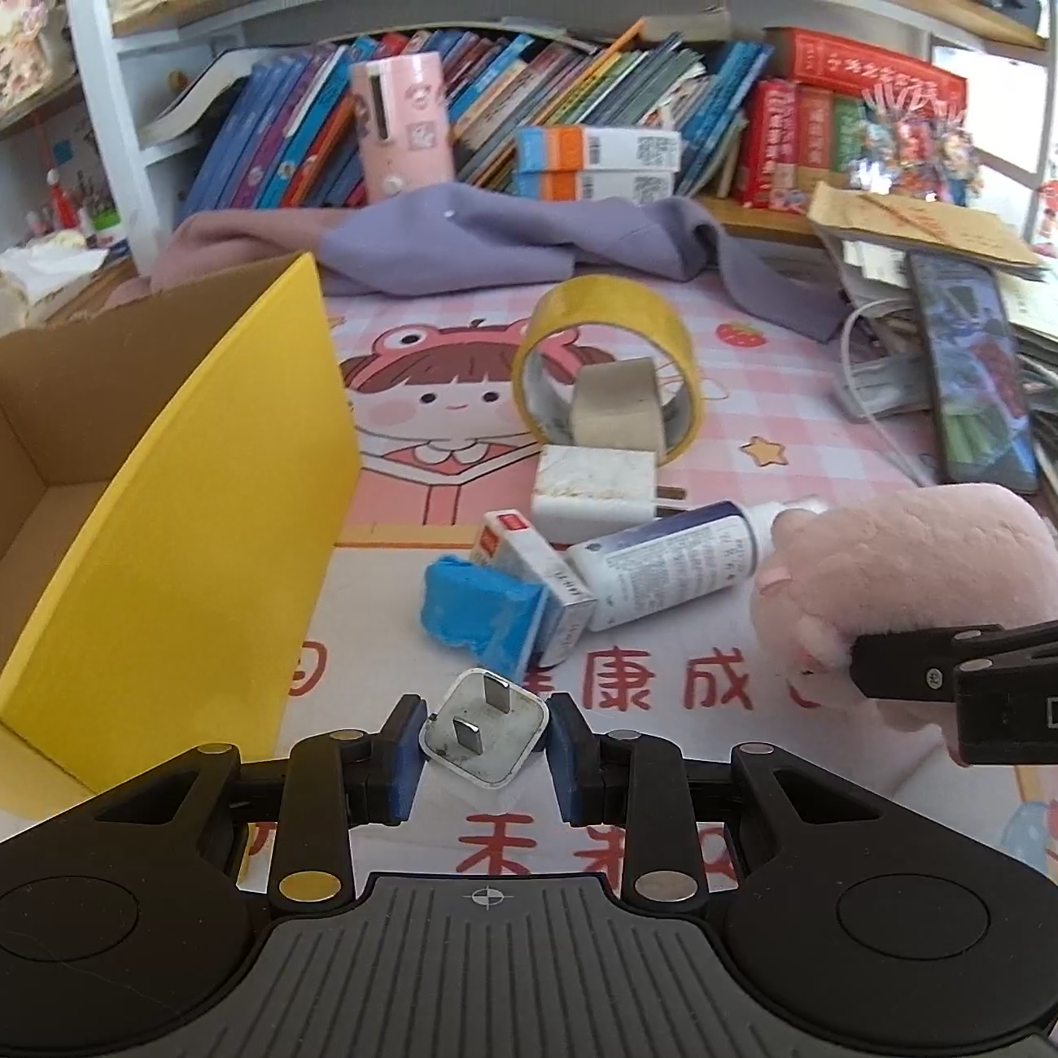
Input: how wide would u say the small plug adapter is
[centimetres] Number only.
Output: 2.3
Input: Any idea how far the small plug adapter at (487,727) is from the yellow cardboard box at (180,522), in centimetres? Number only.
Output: 9.7
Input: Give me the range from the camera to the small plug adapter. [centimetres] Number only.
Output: 13.5
